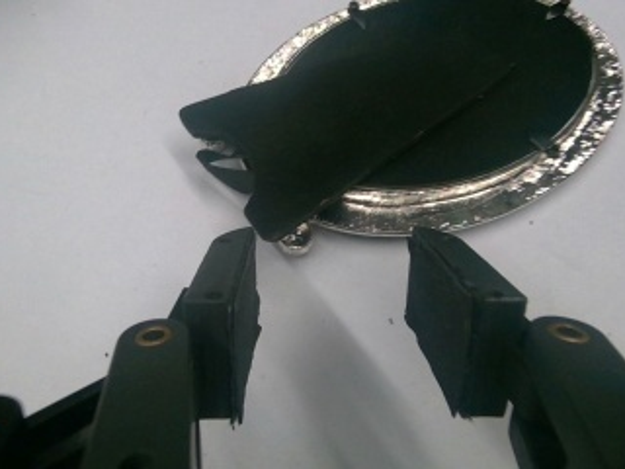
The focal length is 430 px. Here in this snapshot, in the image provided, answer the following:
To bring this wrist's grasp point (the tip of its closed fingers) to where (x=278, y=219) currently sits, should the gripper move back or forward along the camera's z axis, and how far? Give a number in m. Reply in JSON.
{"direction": "forward", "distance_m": 0.020}

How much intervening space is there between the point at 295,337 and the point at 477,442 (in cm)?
5.8

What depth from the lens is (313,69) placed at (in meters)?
0.164

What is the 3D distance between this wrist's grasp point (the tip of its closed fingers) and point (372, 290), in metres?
0.033

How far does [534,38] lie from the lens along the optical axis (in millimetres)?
184

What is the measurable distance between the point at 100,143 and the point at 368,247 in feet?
0.377

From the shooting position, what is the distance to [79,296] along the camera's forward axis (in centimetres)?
13.6

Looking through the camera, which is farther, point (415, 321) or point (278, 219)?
point (278, 219)

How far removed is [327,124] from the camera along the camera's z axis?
148 mm

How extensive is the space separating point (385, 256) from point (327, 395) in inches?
1.96

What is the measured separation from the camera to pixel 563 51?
0.591 ft

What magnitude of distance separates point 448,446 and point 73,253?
134 mm

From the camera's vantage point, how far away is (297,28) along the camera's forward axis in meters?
0.206

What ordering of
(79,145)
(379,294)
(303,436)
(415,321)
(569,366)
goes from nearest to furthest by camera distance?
(569,366)
(415,321)
(303,436)
(379,294)
(79,145)

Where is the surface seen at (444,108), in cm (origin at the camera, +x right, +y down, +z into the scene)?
(4.8, -4.6, 15.8)

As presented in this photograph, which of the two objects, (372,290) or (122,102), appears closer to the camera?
(372,290)

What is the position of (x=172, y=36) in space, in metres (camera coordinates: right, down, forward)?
(-0.068, -0.096, 0.202)

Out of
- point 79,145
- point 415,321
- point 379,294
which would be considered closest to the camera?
point 415,321

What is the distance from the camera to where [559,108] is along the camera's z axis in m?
0.164

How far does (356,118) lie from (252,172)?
4.2 centimetres

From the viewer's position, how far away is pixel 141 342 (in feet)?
0.210

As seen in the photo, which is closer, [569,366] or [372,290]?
[569,366]

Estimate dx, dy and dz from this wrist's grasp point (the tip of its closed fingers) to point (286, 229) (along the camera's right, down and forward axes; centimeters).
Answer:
(-1.3, -0.8, 2.0)

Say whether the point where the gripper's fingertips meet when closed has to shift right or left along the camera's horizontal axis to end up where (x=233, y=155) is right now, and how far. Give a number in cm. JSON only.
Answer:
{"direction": "left", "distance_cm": 3.3}

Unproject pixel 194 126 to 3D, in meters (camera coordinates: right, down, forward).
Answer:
(-0.042, -0.039, 0.151)

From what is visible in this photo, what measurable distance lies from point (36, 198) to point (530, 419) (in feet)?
0.555

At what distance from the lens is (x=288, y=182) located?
0.138 meters
